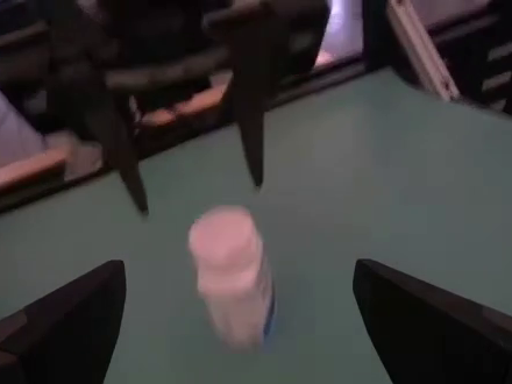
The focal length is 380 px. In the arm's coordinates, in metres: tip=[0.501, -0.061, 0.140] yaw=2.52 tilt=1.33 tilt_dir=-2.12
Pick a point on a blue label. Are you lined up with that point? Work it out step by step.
Blue label: pixel (269, 321)
Where the gripper would land, going straight down: below the picture
Error right in the picture: about -0.006 m
Error up in the picture: about 0.086 m
Picture right, in the arm's axes = (cos(yaw), sin(yaw)) = (cos(2.52), sin(2.52)) = (-0.813, 0.582)
Picture up, in the arm's axes = (-sin(yaw), cos(yaw)) = (-0.582, -0.813)
Move = error right * picture right + error up * picture up = -0.006 * (-0.813, 0.582) + 0.086 * (-0.582, -0.813) = (-0.045, -0.073) m
Goal = tip + move = (0.501, -0.061) + (-0.045, -0.073) = (0.456, -0.134) m
Distance to move = sqrt((-0.045)^2 + (-0.073)^2) = 0.086 m
Lined up (within 0.02 m)? 0.086 >= 0.02, so no
